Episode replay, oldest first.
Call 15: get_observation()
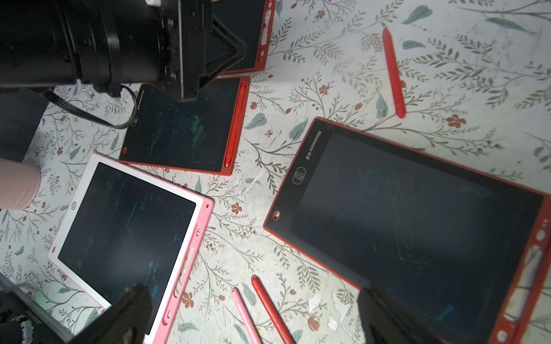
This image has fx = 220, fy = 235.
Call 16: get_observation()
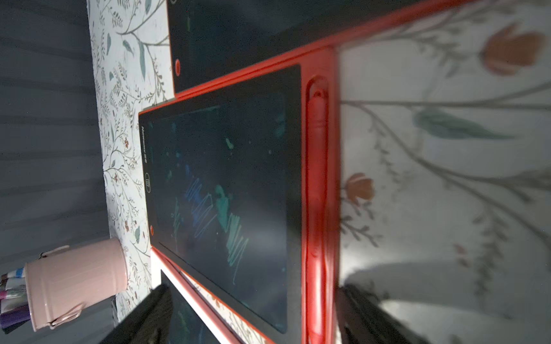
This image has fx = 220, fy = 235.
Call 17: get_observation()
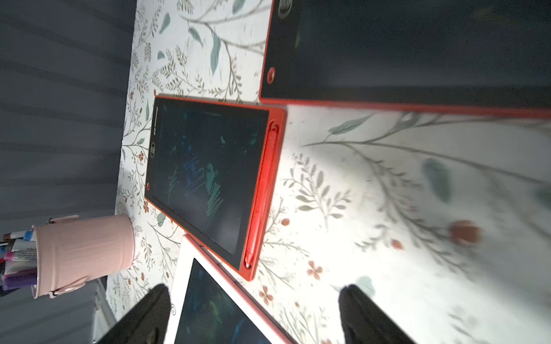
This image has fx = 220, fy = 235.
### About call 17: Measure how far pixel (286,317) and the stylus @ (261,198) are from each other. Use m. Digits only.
0.090

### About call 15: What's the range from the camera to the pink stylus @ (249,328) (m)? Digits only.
0.232

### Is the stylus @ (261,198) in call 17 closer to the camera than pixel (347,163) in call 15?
yes

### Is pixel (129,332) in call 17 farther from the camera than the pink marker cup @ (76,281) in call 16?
no

